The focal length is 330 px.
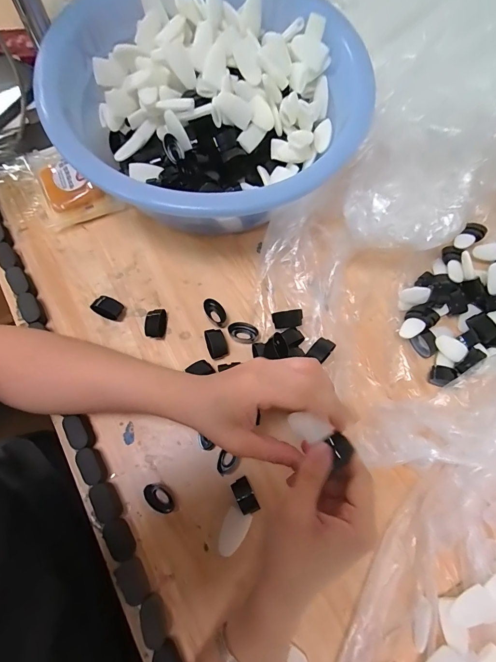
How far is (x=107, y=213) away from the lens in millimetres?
431

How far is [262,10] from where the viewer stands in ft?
1.450

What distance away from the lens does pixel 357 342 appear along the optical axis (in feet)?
1.239

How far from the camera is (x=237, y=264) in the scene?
422mm

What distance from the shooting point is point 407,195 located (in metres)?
0.385

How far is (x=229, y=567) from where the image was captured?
0.286m

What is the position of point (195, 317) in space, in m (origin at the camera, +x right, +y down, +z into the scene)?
(-0.062, -0.012, 0.388)

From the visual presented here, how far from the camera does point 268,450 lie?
23.8 centimetres

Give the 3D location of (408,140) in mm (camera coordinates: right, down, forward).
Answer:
(175, -203, 386)

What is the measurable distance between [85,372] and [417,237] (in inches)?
13.72

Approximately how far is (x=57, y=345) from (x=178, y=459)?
0.160m

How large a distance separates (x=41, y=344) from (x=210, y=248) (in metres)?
0.223

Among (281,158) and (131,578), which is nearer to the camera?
(131,578)

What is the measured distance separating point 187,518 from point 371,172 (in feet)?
1.376

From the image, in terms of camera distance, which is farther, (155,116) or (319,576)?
(155,116)

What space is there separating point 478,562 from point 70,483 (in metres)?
0.454

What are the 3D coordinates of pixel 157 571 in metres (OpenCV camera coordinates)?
(-0.086, 0.230, 0.286)

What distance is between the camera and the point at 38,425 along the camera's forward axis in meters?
0.470

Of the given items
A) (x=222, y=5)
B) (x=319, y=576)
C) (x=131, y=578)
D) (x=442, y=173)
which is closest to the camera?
(x=319, y=576)

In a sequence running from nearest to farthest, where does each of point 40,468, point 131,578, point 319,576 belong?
1. point 319,576
2. point 131,578
3. point 40,468

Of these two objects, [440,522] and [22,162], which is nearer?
[440,522]

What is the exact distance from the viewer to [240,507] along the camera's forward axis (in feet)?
0.994

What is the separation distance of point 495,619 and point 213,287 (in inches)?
16.88
